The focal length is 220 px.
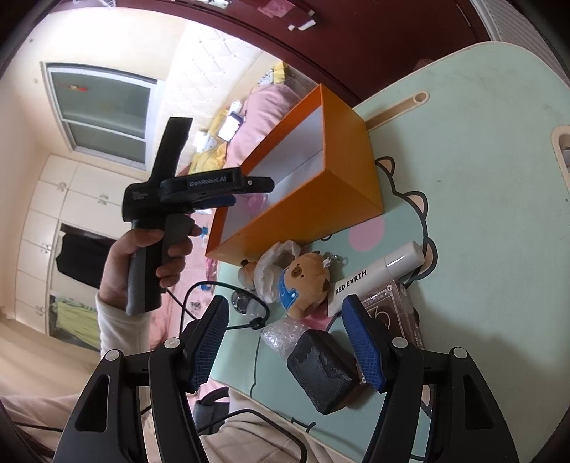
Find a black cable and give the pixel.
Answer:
(257,323)

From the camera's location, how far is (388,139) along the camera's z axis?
17.3cm

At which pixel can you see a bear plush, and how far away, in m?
(303, 285), 0.169 m

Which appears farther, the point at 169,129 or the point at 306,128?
the point at 306,128

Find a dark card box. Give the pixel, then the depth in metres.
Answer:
[388,313], 0.110 metres

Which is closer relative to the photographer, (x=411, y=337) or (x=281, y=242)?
(x=411, y=337)

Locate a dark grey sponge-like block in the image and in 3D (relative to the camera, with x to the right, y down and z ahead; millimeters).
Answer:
(324, 370), at (26, 83, 122)

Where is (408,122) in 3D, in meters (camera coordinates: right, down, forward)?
(0.113, -0.110, 0.156)

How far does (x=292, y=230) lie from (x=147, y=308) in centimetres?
16.6

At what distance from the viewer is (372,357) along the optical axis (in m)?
0.072

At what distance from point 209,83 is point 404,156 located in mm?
1030

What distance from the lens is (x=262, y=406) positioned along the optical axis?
0.193m

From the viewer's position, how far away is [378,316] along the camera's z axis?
0.377ft

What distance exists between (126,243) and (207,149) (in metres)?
0.891

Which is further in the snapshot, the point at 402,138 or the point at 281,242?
the point at 281,242

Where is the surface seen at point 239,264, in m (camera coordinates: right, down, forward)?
(-0.061, 0.030, 0.291)

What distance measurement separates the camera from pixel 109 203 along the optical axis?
1.567m

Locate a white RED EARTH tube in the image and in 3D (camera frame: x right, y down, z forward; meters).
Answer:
[381,274], at (0.060, 0.020, 0.127)

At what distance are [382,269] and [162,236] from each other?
0.615ft

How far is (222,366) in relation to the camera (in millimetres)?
309

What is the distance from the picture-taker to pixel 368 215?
0.164m

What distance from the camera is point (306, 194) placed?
0.149m
